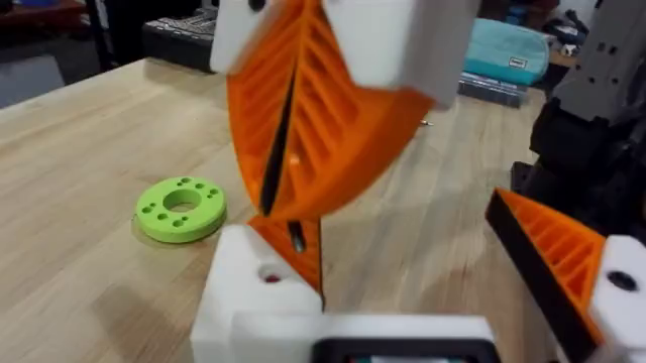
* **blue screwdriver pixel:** Can't see any blue screwdriver.
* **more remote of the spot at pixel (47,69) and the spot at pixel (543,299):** spot at pixel (47,69)
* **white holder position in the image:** (247,296)
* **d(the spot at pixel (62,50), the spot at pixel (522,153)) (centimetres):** 322.4
